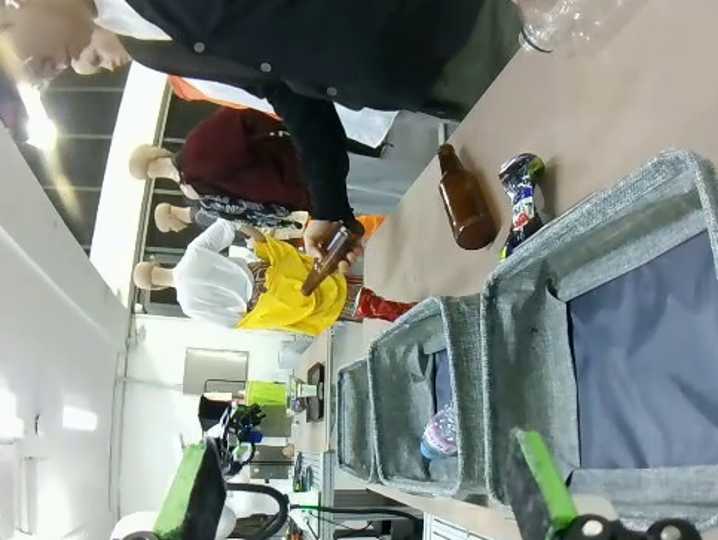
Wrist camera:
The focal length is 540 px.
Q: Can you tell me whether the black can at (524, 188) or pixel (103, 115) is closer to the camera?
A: the black can at (524, 188)
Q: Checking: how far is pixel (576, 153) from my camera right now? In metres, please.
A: approximately 0.509 m
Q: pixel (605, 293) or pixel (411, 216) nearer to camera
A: pixel (605, 293)
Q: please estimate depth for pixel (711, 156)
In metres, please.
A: approximately 0.330 m
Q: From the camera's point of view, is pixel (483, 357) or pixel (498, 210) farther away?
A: pixel (498, 210)
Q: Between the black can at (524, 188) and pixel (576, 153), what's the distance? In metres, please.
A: approximately 0.067 m
